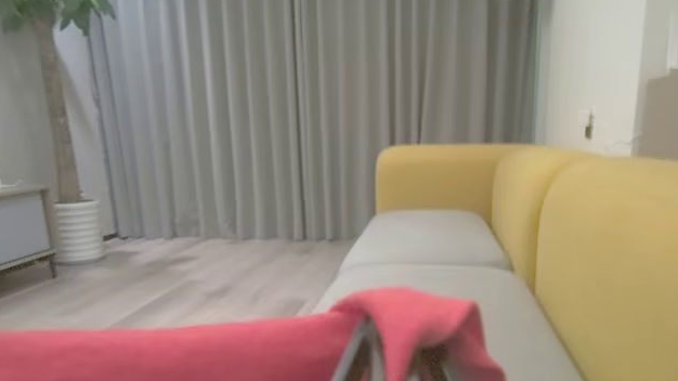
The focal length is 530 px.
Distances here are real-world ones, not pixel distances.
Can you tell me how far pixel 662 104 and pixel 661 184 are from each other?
783 mm

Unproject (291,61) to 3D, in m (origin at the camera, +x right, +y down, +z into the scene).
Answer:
(-0.302, -0.841, 3.782)

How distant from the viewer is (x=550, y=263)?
1.287m

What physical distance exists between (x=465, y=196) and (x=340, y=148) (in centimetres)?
124.9

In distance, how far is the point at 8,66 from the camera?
10.541ft

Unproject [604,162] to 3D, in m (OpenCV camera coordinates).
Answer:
(0.604, -0.066, 1.189)

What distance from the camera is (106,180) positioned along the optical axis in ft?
13.474

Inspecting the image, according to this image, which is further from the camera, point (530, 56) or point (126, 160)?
point (126, 160)

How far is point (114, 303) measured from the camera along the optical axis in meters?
2.490

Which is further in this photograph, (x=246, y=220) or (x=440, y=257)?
(x=246, y=220)

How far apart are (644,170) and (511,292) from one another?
449 millimetres

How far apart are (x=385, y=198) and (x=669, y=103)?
163.9 cm

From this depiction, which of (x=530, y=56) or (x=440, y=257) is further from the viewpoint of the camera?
(x=530, y=56)

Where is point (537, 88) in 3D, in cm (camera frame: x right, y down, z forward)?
(125.3, -64.3, 341.3)

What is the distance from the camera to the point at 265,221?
3927 mm

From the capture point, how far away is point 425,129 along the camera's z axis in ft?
11.991

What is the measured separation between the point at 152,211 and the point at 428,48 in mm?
2279

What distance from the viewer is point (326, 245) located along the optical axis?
3665mm

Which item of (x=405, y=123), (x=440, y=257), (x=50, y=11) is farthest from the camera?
(x=405, y=123)

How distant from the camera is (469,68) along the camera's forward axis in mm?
3567

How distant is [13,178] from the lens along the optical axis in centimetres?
316.0

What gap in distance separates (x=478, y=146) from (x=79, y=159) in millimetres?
2584

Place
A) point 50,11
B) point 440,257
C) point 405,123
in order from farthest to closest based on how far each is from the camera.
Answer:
1. point 405,123
2. point 50,11
3. point 440,257
